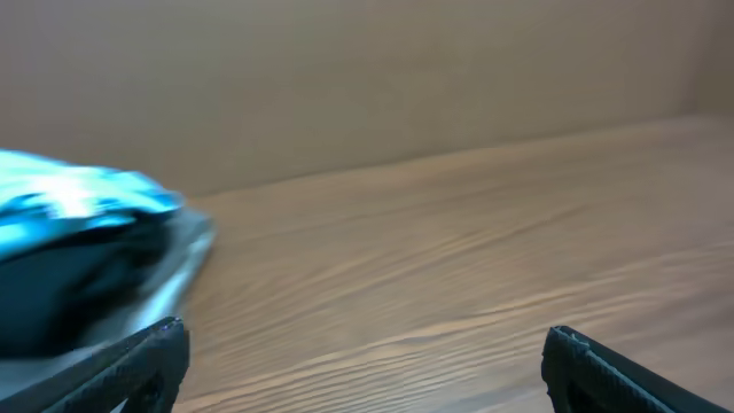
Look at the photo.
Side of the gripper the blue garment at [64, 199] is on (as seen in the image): left
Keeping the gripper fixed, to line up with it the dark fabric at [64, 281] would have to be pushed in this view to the right.
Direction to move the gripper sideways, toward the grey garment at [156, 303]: left.
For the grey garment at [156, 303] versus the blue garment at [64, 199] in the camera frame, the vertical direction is down.
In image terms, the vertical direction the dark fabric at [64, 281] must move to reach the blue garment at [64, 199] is up.
